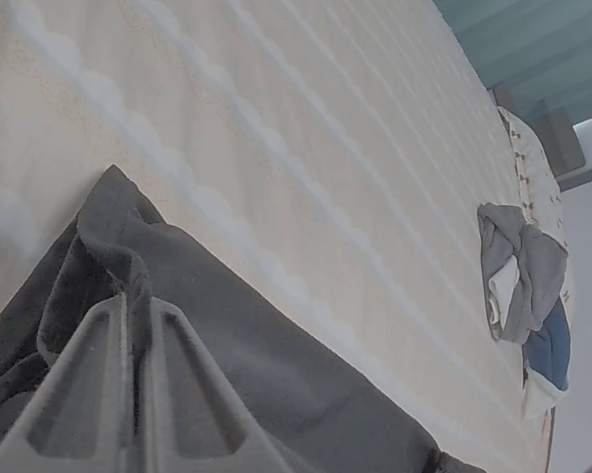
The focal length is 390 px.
Which lies at a shorter distance from the camera: the spot at pixel (100, 91) or the spot at pixel (13, 384)? Answer in a sentence. Of the spot at pixel (13, 384) and the spot at pixel (100, 91), the one nearer the lens is the spot at pixel (13, 384).
Distance of the spot at pixel (297, 203) from the lens in centimetres? Roughly is fine. Answer in a sentence. The distance from the camera to the spot at pixel (297, 203) is 28 centimeters.
Compare the spot at pixel (312, 15) with the spot at pixel (210, 14): which one is closer to the camera? Answer in a sentence. Between the spot at pixel (210, 14) and the spot at pixel (312, 15), the nearer to the camera turns out to be the spot at pixel (210, 14).
What's the as-the-crow-flies distance from the spot at pixel (297, 203) to the spot at pixel (312, 15) in centimetres? Roughly is fine. Answer in a sentence. The real-world distance between the spot at pixel (297, 203) and the spot at pixel (312, 15) is approximately 21 centimeters.
Which is nearer to us in this shot, the spot at pixel (75, 22) or the spot at pixel (460, 146)? Answer in a sentence. The spot at pixel (75, 22) and the spot at pixel (460, 146) differ in depth, and the closer of them is the spot at pixel (75, 22).
